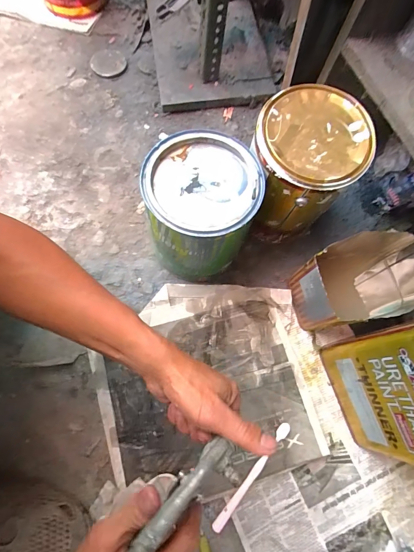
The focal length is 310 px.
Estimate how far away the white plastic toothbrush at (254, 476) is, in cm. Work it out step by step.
Opposite edges: (288, 423), (213, 531)
Real size parallel to the image plane ≈ 20.0 cm
Apparent size = √((288 − 213)² + (531 − 423)²) = 131 px
Depth = focal length × real size / apparent size = 310 × 20.0 / 131 = 47.3 cm
